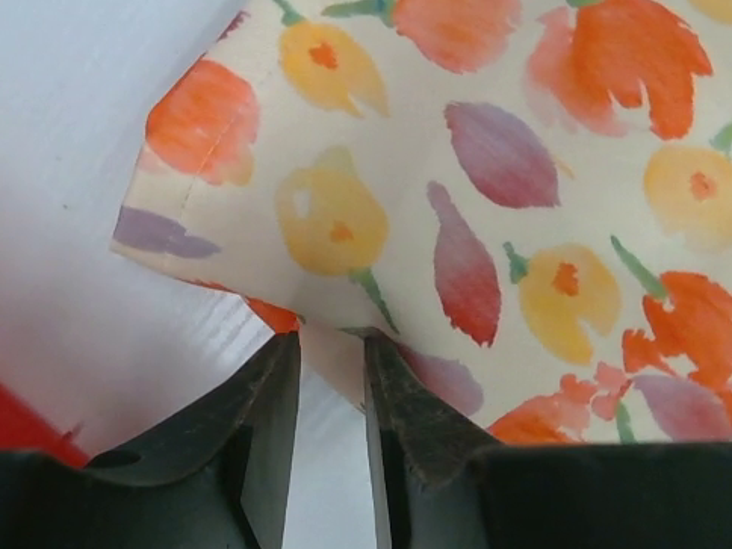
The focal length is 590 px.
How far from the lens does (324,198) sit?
14.0cm

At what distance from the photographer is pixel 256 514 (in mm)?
98

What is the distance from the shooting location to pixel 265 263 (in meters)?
0.14

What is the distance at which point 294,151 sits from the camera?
0.14 meters

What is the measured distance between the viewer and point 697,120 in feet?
0.47

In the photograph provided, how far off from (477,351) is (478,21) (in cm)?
7.9

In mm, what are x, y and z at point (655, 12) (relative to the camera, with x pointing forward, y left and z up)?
(139, -68, 61)

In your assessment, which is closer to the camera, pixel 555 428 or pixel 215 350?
pixel 555 428

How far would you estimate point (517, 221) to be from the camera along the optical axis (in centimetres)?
14.4

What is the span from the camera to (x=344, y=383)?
0.544 ft

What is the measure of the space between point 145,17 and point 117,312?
0.281ft

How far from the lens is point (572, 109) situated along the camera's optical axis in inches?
5.55

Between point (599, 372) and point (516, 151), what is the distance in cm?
6.0

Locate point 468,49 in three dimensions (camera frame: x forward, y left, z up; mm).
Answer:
(139, -24, 53)

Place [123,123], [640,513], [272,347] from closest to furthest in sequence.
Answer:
[640,513] < [272,347] < [123,123]

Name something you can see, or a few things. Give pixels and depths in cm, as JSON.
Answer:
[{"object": "skirt", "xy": [530, 167], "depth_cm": 14.2}]

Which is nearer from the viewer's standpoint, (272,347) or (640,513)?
(640,513)
